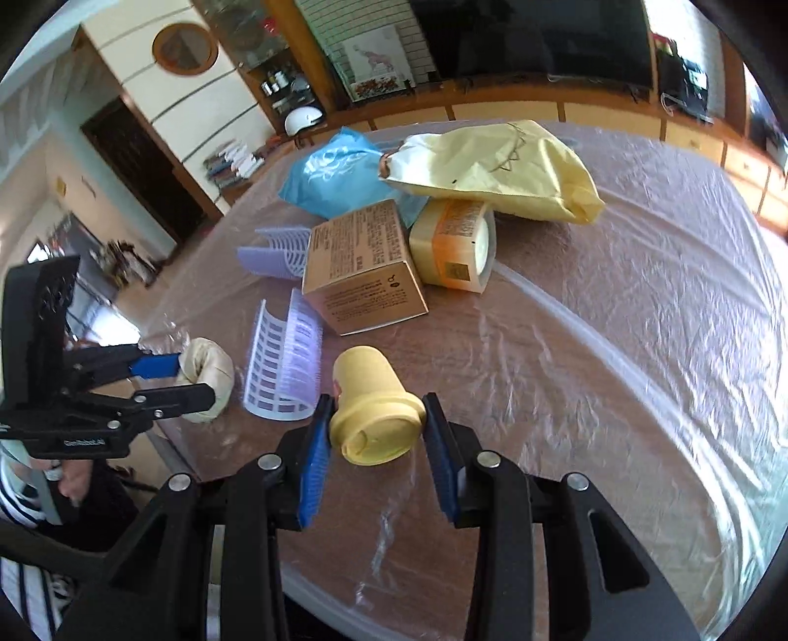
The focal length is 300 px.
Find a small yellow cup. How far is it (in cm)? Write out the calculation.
Location: (378, 419)
Endpoints: (337, 403), (424, 409)
Size in pixels = sqrt((424 - 337)^2 + (409 - 403)^2) = 87 px
True size: about 3.0 cm
Depth = focal length * true size / size in pixels = 300 * 3.0 / 87 = 10.3 cm
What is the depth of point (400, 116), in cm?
134.8
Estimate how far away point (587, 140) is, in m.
0.21
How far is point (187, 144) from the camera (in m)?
1.33
